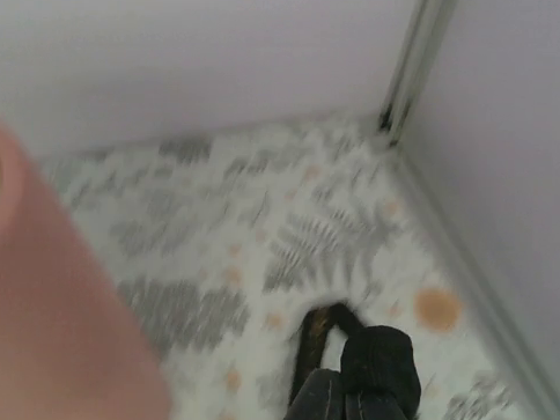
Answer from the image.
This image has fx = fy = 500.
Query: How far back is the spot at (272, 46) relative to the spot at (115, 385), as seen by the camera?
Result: 252 millimetres
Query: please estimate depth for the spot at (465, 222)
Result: 516 millimetres
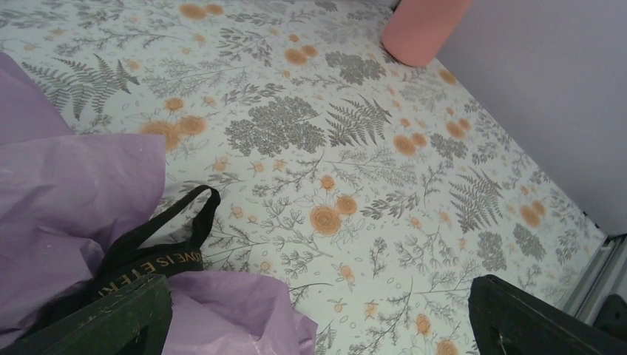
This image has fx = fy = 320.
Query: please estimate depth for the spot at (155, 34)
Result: 461 millimetres
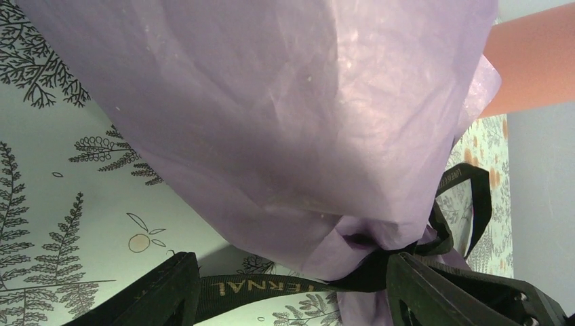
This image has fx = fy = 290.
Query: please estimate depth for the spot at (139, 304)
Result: 61 millimetres
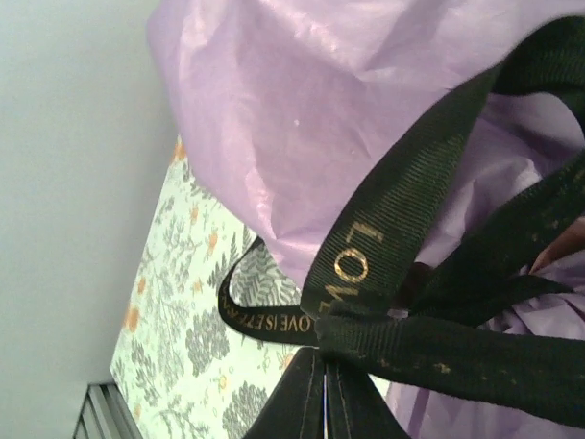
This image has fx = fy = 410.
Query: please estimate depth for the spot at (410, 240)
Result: 93 millimetres
